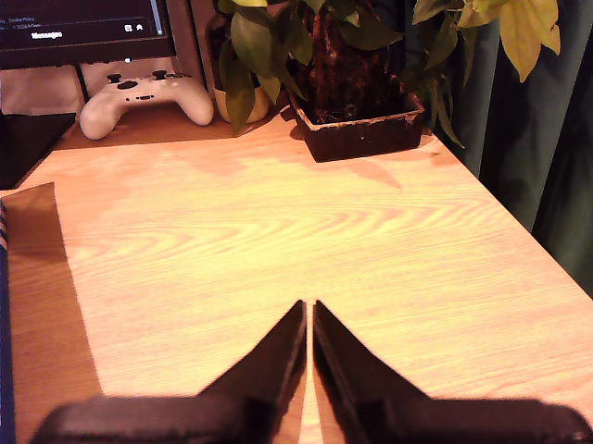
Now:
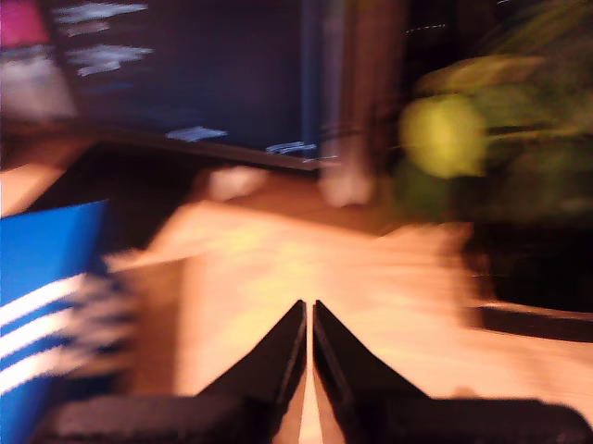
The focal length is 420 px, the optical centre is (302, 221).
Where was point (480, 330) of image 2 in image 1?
[320, 163]
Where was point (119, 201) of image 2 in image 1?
out of view
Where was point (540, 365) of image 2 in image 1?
[365, 169]
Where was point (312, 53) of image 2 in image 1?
out of view
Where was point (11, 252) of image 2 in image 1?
out of view
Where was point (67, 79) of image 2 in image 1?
out of view
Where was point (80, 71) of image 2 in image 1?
out of view
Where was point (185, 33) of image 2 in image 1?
out of view
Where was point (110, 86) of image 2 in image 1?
out of view
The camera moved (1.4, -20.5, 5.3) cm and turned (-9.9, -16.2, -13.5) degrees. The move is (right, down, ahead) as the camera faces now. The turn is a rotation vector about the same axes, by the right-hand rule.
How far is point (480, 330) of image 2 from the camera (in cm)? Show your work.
Same point in image 1: (320, 163)
Lens distortion: small
With the camera's turn undone = (320, 163) rotated by (9.9, 16.2, 13.5) degrees = (470, 102)
Shift in y = 102 − 330 = -228 px
Pixels from centre = 102 − 221 = -119 px
Depth = (focal length × move down − pixels from centre × move ahead) ÷ shift = (420 × (-20.5) − (-119) × 5.3) ÷ (-228) = (-8610 − (-630.7)) ÷ (-228) = -7979.3 ÷ (-228) = 35.0 cm
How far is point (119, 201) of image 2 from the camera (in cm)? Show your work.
Same point in image 1: out of view, so can't triangulate
Depth by eye ≈ 49.3 cm
